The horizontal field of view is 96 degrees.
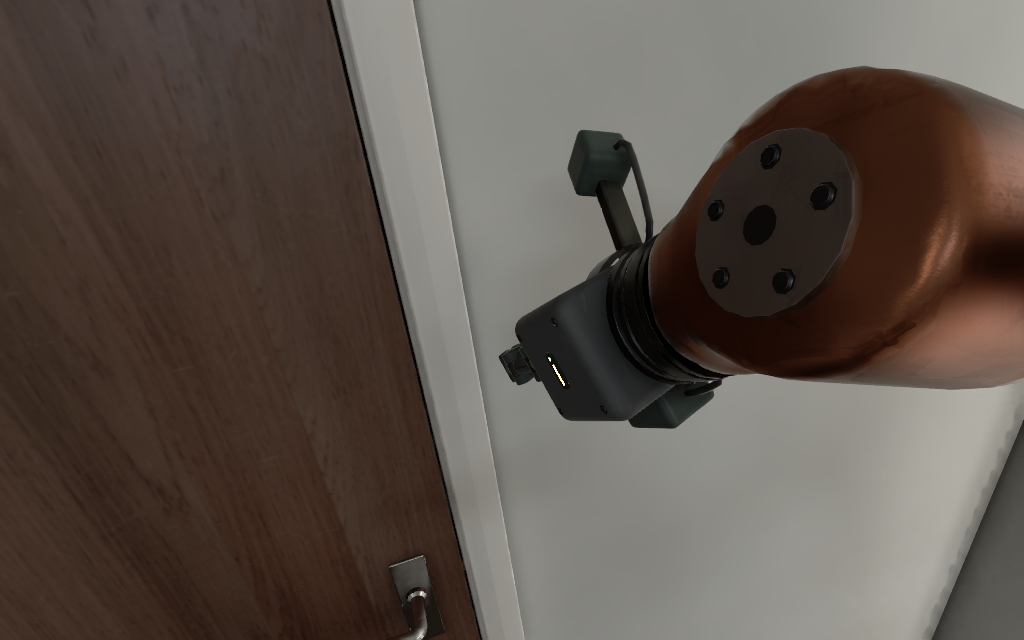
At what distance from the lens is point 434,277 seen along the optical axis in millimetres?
419

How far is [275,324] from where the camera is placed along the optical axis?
40.9 cm

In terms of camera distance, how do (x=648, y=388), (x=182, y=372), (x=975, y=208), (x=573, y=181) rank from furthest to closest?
(x=182, y=372) > (x=573, y=181) > (x=648, y=388) > (x=975, y=208)

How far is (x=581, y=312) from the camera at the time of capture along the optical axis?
18.9 centimetres

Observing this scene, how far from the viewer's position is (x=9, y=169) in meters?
0.319

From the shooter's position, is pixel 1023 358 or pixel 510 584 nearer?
pixel 1023 358

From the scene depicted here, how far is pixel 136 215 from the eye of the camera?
35.0 centimetres

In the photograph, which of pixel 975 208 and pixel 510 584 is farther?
pixel 510 584

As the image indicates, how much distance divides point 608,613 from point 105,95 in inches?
33.03

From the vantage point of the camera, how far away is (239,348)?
0.408 meters

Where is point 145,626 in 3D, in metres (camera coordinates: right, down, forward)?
(-0.383, 0.320, 0.484)

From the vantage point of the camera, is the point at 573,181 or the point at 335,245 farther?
the point at 335,245

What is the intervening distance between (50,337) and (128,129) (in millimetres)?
177

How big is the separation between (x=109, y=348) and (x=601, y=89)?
1.541 feet

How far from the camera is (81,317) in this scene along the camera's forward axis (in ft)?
1.195

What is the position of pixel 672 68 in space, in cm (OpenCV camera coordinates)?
(14.8, -23.1, 42.6)

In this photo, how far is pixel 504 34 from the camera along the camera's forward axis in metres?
0.376

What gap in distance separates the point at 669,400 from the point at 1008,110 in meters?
0.148

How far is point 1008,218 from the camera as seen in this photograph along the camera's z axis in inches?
3.34

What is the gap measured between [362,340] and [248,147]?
18.3cm

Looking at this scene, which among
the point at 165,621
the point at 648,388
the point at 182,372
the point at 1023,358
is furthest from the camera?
the point at 165,621

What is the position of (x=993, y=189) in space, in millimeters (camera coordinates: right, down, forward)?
(87, -24, 84)

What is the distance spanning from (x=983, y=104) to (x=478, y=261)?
1.218ft
